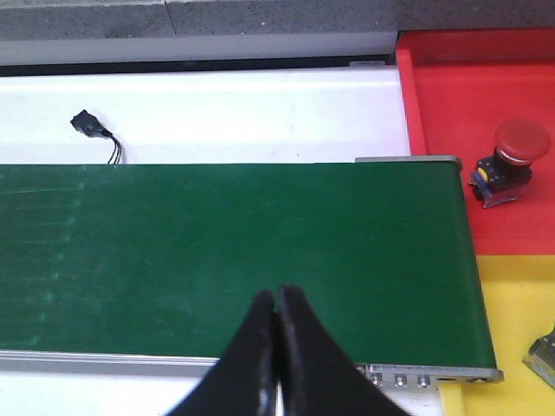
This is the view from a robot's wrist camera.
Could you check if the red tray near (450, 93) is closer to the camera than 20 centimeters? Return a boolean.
False
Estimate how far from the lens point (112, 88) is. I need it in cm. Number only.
49.2
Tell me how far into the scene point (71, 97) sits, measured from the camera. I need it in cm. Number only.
48.9
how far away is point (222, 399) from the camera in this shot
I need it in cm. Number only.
6.9
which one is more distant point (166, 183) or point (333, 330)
point (166, 183)
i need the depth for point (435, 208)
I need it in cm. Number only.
31.3
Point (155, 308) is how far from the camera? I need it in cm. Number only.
29.7
